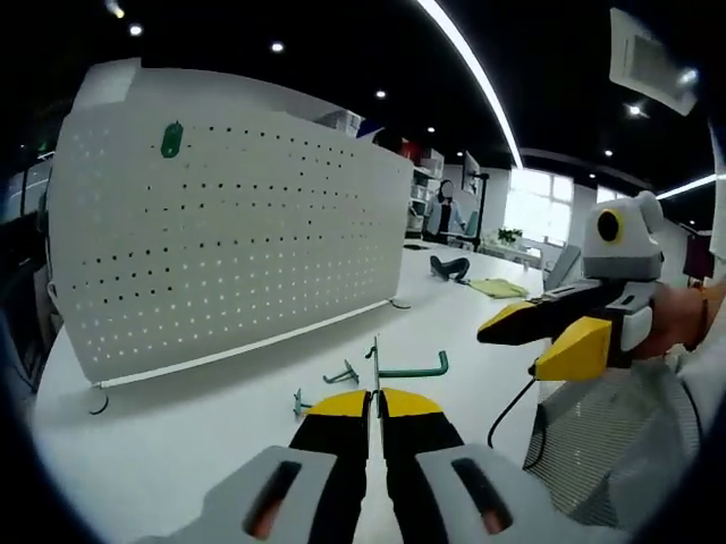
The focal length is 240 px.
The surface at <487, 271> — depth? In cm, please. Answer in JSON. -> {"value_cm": 120.6}
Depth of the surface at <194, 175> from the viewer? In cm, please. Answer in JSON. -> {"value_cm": 22.1}
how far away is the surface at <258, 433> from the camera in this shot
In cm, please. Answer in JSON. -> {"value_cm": 20.5}
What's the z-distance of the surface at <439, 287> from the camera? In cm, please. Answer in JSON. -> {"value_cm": 82.1}
